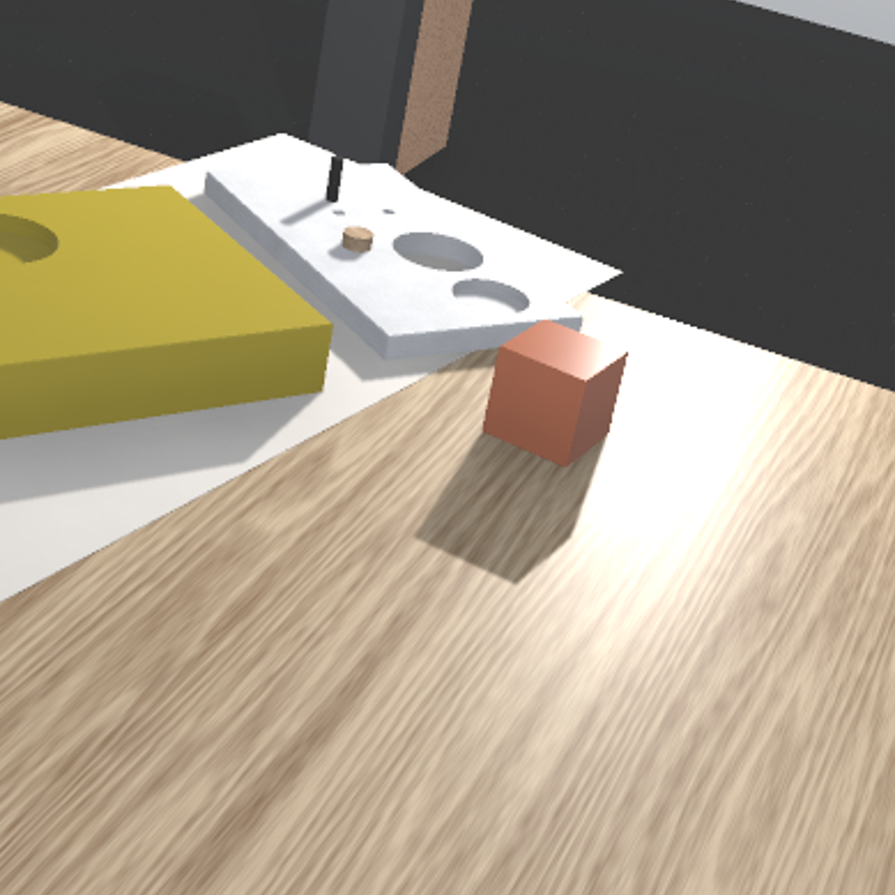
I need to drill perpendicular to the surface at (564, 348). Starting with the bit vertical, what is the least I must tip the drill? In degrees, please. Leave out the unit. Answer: 0
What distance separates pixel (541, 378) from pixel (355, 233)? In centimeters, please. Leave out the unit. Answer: 16
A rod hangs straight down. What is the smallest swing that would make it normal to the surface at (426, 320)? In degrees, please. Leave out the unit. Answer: 2
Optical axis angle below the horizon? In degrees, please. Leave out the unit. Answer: 28
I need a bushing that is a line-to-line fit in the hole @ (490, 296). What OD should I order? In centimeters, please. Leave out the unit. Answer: 3
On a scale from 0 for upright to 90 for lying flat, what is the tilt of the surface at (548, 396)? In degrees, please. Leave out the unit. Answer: 0
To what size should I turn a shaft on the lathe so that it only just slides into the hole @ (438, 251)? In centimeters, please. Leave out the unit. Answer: 4
